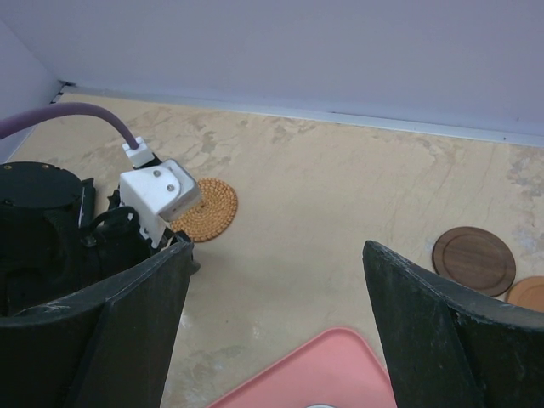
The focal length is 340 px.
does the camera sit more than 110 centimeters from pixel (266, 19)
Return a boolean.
False
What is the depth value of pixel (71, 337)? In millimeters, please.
Roughly 65 millimeters.
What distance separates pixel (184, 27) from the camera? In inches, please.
Roughly 21 inches.
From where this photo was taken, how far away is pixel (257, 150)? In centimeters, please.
Roughly 54 centimeters.
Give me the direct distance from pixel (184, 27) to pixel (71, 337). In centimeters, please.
Roughly 56 centimeters.
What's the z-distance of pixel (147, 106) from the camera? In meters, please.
Roughly 0.65 meters.
